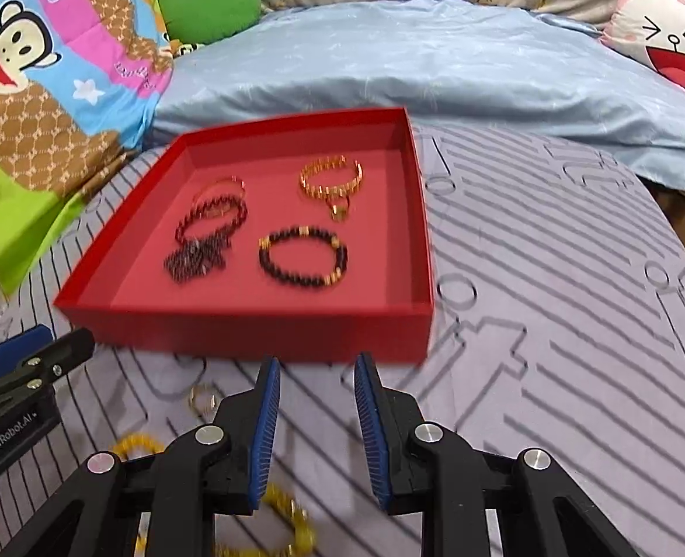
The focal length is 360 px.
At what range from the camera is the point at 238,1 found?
0.86m

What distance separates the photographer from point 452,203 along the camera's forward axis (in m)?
0.28

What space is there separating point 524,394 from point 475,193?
178 mm

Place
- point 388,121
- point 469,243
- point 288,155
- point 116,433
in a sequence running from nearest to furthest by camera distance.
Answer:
1. point 116,433
2. point 469,243
3. point 388,121
4. point 288,155

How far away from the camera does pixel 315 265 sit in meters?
0.25

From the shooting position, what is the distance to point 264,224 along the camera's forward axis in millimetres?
289

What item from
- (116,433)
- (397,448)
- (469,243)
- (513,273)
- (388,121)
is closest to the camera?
(397,448)

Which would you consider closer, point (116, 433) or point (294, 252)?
point (116, 433)

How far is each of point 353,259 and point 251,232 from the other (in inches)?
3.55

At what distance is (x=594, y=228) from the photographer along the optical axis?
24.5 cm

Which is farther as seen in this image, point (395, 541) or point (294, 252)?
point (294, 252)

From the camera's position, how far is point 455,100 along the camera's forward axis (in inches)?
16.59

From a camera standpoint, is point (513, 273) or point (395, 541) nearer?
point (395, 541)

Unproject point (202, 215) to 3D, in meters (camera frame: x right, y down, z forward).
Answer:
(-0.126, -0.057, 0.308)

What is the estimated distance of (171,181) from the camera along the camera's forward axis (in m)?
0.33

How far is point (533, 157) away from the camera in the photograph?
0.32 metres

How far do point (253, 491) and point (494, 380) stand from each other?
0.15 m

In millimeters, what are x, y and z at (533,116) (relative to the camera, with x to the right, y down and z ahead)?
(265, -219, 410)

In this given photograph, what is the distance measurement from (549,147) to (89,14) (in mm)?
829

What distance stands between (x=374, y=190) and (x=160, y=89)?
49.1 cm

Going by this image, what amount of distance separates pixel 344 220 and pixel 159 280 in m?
0.15

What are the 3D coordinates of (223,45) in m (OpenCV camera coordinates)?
(-0.302, -0.620, 0.779)

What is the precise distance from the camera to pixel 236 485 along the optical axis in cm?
6.4
